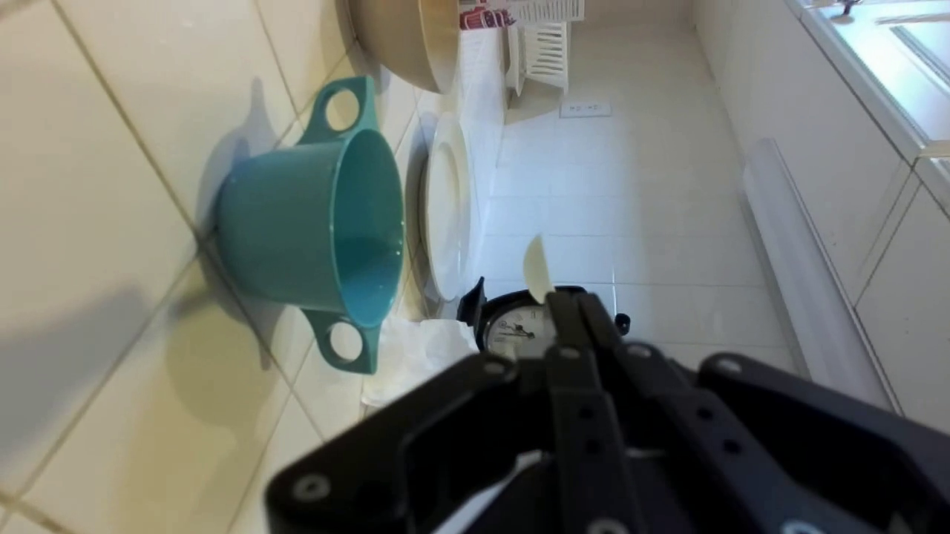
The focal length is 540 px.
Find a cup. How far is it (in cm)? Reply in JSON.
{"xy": [290, 231], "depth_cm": 22.4}
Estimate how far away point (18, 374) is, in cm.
15.6
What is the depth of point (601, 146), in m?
1.186
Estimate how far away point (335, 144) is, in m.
0.238
